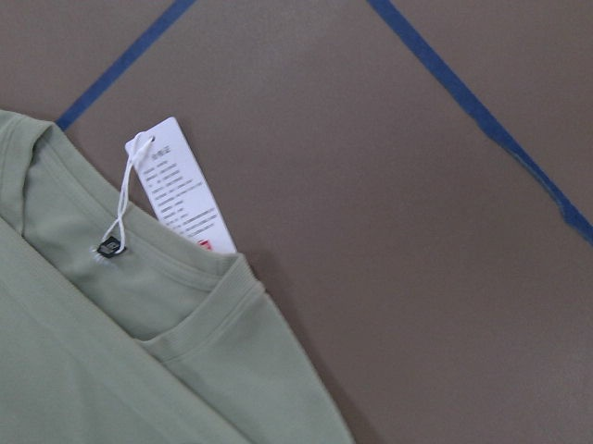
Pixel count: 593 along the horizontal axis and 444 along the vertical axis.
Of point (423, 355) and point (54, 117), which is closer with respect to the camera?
point (423, 355)

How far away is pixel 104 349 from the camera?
0.291 meters

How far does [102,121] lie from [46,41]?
0.071 metres

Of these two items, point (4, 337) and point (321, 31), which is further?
point (4, 337)

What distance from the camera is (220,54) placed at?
0.911ft

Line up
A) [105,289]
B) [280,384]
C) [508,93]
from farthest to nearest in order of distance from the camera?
[105,289] → [280,384] → [508,93]

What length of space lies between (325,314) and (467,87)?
16.0 cm

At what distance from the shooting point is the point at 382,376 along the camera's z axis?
25.8 centimetres

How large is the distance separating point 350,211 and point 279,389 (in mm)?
121

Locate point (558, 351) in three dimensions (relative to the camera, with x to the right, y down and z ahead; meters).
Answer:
(0.148, 0.075, 0.243)

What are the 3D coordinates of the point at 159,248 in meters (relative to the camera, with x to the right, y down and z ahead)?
(-0.091, 0.018, 0.284)

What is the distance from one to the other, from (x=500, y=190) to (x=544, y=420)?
134 millimetres

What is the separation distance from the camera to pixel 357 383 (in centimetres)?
26.1

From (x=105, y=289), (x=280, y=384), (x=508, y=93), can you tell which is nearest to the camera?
(x=508, y=93)

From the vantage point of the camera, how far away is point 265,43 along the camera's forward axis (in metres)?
0.273

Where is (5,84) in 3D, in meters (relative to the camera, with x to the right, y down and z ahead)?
(-0.209, -0.097, 0.304)

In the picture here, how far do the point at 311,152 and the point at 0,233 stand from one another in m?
0.228

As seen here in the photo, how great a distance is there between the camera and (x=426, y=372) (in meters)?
0.254

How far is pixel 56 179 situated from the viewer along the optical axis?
0.966ft

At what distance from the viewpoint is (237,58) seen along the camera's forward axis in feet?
0.906

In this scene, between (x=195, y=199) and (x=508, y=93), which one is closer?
(x=508, y=93)

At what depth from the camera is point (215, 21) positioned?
279 millimetres

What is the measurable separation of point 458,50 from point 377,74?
0.048m
